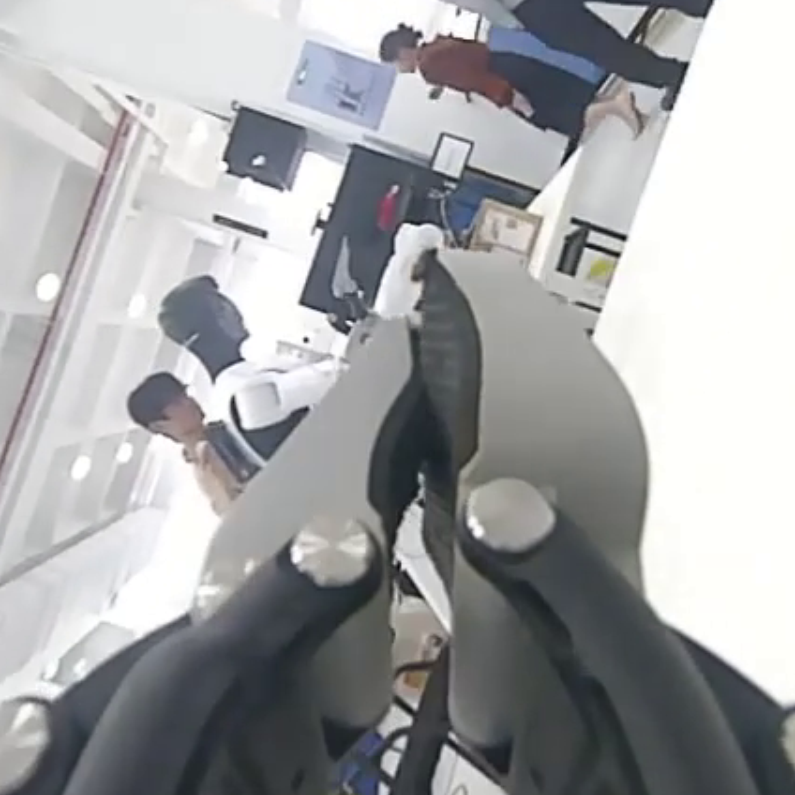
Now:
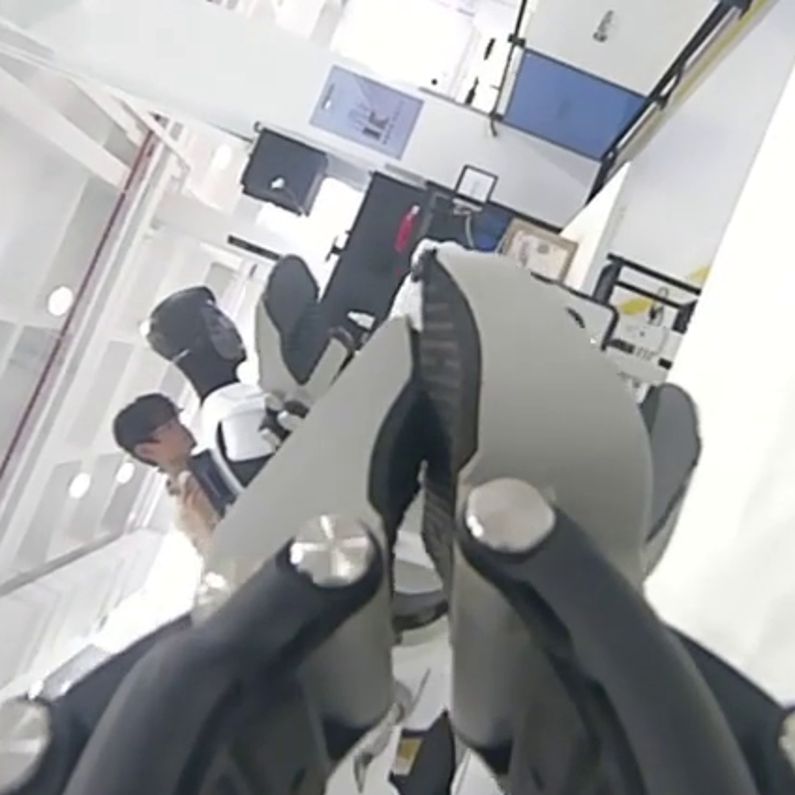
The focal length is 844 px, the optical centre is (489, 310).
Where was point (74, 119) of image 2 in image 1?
[48, 104]
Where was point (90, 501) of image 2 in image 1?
[92, 482]
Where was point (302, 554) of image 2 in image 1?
on the gripper
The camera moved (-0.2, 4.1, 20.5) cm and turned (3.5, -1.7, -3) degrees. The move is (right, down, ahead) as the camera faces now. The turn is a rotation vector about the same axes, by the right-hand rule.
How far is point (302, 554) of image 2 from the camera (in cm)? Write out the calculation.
Match in image 1: it moves with the camera, so can't triangulate
Depth ≈ 8.2 cm
